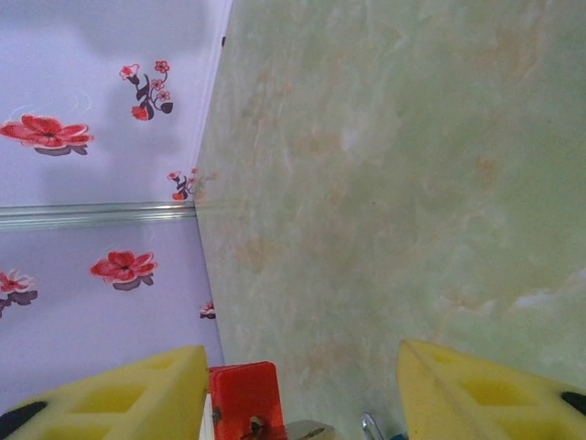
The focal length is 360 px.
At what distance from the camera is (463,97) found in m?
0.165

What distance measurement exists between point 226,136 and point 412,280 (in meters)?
0.376

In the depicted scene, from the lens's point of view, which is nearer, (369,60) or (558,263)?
(558,263)

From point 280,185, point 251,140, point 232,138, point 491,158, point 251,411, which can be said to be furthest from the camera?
point 232,138

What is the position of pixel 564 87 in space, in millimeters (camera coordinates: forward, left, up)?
(128, -97, 48)

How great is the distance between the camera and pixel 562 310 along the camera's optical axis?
0.132 meters

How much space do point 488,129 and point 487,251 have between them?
5.4 centimetres

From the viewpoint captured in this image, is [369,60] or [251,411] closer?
[251,411]

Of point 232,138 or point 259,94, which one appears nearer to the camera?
point 259,94

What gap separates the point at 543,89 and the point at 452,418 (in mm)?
129

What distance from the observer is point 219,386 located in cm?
10.1

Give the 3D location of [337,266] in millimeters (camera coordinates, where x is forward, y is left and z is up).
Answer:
(269, -31, -34)

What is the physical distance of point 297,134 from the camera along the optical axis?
314mm

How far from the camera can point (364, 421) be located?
24.3 centimetres

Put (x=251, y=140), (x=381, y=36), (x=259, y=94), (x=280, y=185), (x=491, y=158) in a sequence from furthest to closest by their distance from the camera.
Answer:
1. (x=251, y=140)
2. (x=259, y=94)
3. (x=280, y=185)
4. (x=381, y=36)
5. (x=491, y=158)

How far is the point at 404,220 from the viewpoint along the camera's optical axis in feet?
0.670

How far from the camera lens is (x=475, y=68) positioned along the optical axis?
15.8cm

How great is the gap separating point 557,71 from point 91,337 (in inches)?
28.24

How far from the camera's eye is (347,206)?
9.96 inches

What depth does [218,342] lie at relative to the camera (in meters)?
0.695

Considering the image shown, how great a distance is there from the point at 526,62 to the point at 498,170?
0.043 metres

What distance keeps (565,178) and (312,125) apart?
191mm

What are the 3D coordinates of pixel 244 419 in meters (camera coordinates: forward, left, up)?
(0.102, 0.015, -0.057)
